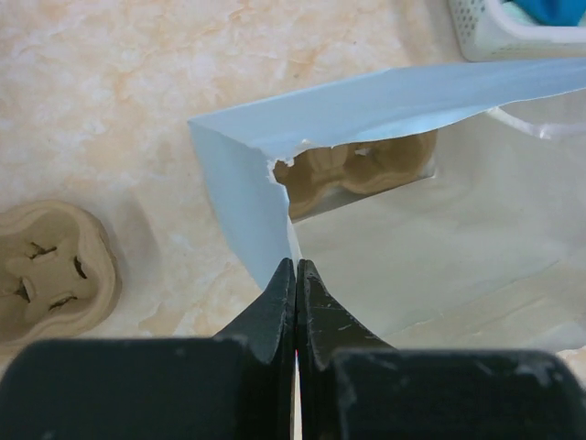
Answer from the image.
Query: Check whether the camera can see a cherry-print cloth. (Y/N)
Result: N
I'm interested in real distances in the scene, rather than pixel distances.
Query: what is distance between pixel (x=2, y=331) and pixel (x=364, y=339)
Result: 317 mm
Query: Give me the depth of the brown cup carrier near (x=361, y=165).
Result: 393 mm
